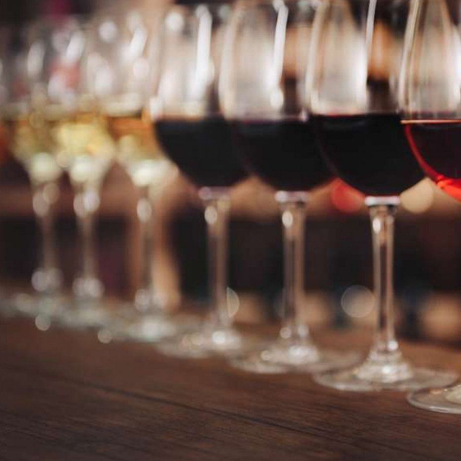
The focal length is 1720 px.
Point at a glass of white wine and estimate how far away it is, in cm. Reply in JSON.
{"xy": [133, 150], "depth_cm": 114.7}
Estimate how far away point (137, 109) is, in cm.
113.3
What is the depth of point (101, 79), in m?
1.16
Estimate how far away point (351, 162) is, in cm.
91.8
